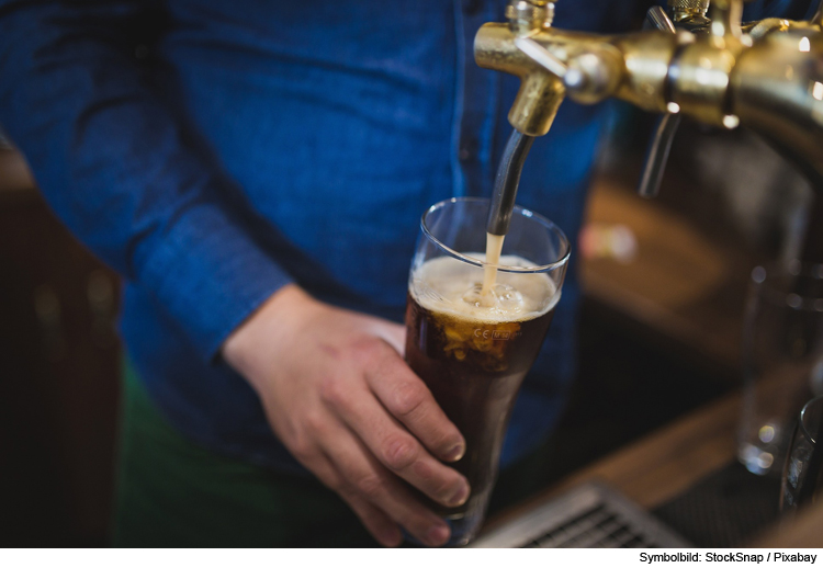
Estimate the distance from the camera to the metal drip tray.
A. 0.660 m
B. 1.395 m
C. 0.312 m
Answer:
A. 0.660 m
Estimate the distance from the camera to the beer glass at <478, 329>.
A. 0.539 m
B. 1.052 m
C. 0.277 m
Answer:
A. 0.539 m
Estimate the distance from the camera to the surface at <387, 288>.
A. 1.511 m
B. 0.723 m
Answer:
B. 0.723 m
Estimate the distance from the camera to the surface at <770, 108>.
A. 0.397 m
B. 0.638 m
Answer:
A. 0.397 m
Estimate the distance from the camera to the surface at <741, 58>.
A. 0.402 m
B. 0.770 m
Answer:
A. 0.402 m
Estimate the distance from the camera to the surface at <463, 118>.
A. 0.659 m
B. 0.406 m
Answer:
A. 0.659 m
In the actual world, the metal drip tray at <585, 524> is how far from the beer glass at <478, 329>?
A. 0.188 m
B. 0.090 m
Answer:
A. 0.188 m
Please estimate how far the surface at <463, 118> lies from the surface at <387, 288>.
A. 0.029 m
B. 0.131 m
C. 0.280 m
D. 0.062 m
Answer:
B. 0.131 m
